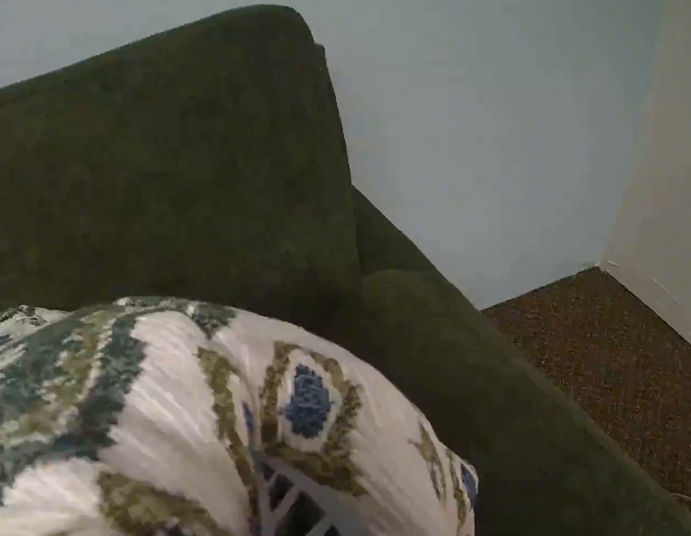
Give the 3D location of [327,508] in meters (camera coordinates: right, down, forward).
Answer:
(-0.002, 0.044, 0.095)

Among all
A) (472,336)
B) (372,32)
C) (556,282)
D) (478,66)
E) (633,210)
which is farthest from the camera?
(556,282)

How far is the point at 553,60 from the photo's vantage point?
3.648ft

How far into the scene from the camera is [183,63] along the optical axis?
0.47 m

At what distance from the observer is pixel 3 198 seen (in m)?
0.42

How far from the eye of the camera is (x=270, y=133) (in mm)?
501

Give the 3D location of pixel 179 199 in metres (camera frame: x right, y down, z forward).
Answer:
(-0.144, -0.065, 0.469)

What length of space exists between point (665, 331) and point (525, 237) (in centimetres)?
45.1

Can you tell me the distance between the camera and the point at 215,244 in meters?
0.49

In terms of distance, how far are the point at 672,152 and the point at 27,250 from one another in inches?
53.49

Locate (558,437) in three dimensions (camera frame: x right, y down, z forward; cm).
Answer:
(13.7, 10.5, 34.4)

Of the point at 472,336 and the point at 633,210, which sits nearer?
the point at 472,336

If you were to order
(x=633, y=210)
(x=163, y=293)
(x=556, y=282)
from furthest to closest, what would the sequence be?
(x=556, y=282) → (x=633, y=210) → (x=163, y=293)

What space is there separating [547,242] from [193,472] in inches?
58.43

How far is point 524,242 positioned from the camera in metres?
1.42

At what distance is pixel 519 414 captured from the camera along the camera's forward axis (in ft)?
1.18

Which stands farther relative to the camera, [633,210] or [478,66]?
[633,210]

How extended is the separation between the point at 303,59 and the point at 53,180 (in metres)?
0.26

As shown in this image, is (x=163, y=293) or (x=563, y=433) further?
(x=163, y=293)

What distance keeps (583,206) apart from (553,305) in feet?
0.89

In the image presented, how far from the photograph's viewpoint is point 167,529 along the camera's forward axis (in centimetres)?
8.0

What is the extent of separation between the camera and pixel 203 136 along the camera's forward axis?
1.551 feet
